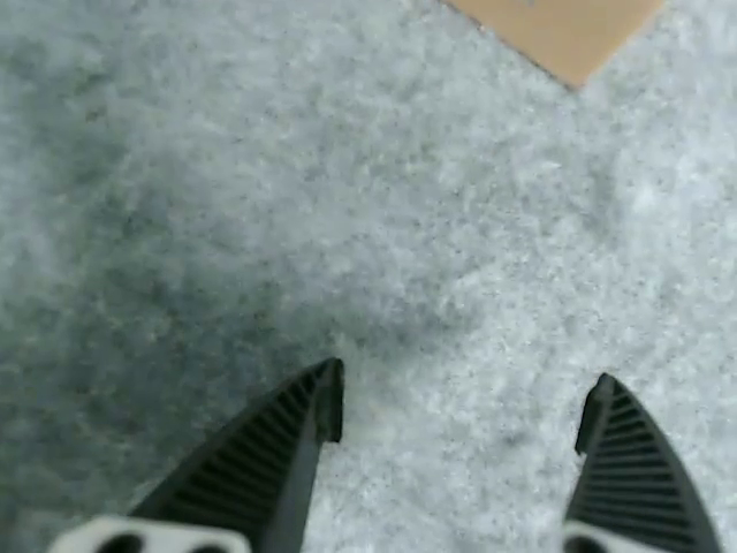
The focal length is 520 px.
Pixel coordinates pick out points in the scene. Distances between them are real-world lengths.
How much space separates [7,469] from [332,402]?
0.086 m

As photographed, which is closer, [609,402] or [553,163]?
[609,402]

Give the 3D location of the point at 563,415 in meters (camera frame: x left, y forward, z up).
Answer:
(-0.056, 0.161, -0.043)

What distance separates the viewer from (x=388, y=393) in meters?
0.152

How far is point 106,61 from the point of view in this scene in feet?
0.521

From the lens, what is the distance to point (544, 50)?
7.62 inches

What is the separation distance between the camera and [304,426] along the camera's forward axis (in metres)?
0.103

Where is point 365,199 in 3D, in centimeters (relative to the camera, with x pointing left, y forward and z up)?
(0.6, 16.5, 2.4)

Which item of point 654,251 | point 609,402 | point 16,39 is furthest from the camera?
point 654,251

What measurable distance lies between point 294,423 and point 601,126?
0.510 feet

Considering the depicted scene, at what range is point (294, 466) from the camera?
9.4 cm

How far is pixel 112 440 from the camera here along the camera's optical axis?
0.136m

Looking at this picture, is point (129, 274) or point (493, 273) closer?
point (129, 274)

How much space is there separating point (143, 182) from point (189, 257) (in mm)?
26

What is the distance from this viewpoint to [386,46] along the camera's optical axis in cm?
18.0

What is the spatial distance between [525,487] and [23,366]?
14.2 cm

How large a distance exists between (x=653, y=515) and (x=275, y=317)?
105 millimetres

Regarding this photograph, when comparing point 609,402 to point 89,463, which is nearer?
point 609,402

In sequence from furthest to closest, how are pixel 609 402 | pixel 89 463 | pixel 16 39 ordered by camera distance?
pixel 16 39 > pixel 89 463 > pixel 609 402

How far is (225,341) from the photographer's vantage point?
0.147 metres

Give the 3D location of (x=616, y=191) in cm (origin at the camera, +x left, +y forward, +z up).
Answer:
(-8.3, 18.5, 3.0)

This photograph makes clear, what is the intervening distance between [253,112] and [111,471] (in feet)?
0.362

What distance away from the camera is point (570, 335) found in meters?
0.168
